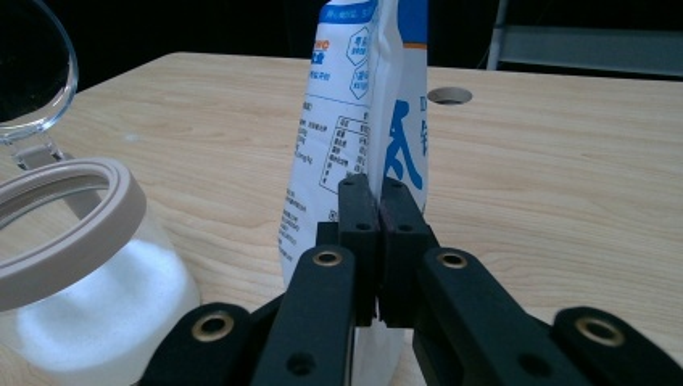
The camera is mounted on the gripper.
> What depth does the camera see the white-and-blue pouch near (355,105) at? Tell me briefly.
Estimated at 12 cm.
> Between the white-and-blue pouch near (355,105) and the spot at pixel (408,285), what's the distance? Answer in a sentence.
That's roughly 7 cm.
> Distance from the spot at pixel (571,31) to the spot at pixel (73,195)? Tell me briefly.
Close to 159 cm.
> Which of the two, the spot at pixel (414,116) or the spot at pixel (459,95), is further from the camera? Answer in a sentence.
The spot at pixel (459,95) sits farther back.
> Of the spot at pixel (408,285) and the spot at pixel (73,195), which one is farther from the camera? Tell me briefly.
Farther: the spot at pixel (73,195)
